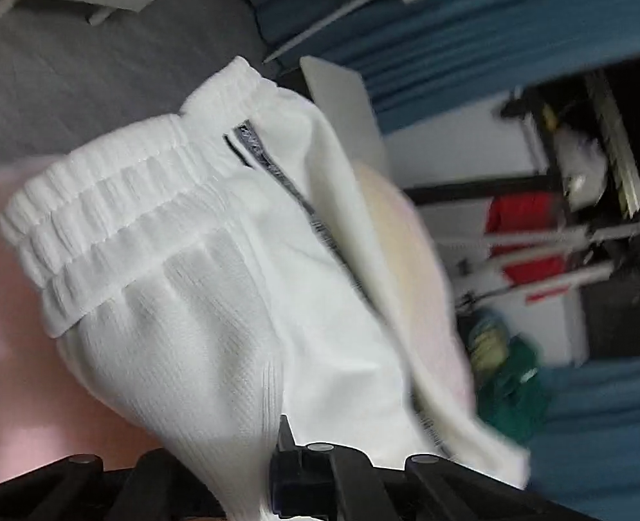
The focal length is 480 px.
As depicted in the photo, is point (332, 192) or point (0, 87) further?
point (0, 87)

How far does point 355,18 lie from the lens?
1.97 metres

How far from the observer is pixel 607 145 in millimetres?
1906

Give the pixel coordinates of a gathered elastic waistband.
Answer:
(133, 214)

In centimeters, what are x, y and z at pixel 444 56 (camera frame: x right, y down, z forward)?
(54.7, -86.3, 188.2)

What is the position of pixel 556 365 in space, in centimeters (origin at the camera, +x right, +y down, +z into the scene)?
(105.2, 42.3, 190.6)

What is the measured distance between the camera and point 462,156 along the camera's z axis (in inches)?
78.77

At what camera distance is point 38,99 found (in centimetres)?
101.8

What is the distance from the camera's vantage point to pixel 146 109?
53.02 inches

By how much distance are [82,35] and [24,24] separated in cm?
20.0

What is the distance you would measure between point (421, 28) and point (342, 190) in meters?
1.81

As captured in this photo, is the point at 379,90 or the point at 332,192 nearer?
the point at 332,192

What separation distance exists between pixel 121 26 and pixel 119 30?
2.3cm

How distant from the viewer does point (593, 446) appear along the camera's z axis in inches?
70.56

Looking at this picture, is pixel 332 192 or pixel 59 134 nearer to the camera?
pixel 332 192

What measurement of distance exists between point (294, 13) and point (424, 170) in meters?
0.93

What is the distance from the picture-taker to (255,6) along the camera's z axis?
2.11 m

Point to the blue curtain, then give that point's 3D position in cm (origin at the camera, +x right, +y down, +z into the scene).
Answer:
[602, 10], at (122.0, -106.9, 159.1)

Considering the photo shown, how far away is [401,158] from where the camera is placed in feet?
6.92
